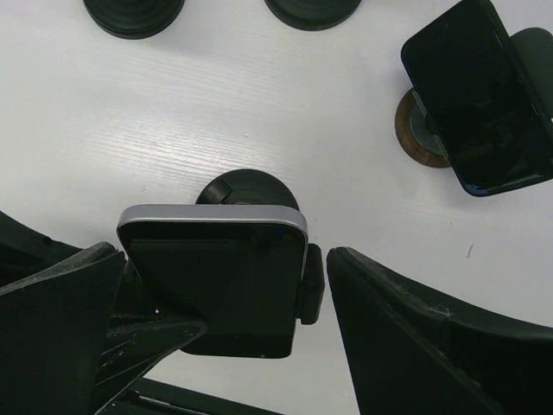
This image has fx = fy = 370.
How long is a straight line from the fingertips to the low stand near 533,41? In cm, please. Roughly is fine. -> Approx. 28 centimetres
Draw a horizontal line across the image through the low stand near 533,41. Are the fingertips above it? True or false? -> False
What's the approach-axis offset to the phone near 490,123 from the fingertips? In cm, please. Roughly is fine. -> Approx. 16 centimetres
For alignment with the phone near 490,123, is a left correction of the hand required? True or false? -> False
